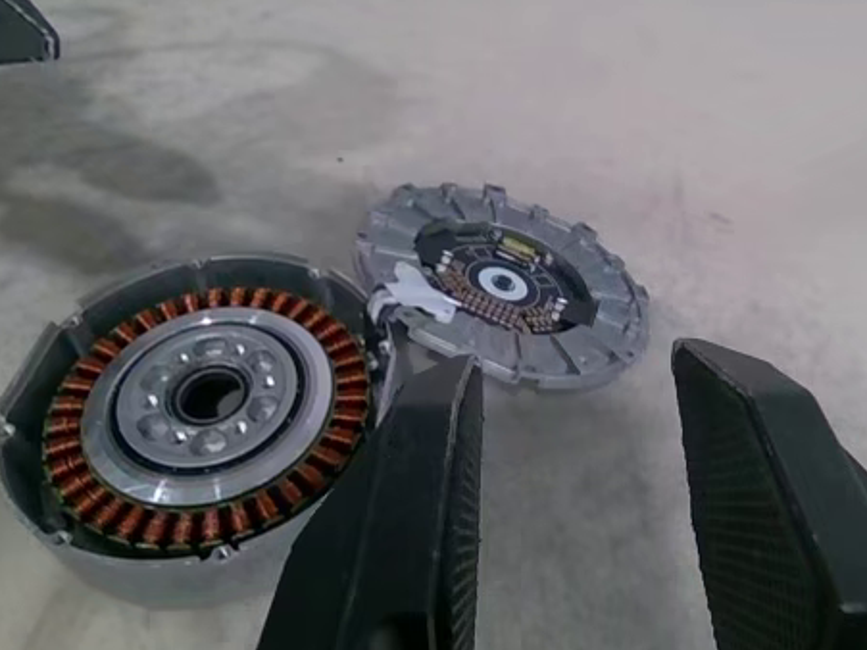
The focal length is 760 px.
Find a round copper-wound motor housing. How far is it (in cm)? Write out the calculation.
Pixel: (181, 420)
Edge pixels: (80, 572), (289, 258)
Size in pixels = √((289 - 80)² + (572 - 258)²) = 377 px
Real size ≈ 7.8 cm
Distance = focal length × real size / size in pixels = 760 × 7.8 / 377 = 15.7 cm
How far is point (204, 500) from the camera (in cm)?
13.6
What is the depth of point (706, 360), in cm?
8.6
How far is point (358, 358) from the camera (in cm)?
16.3
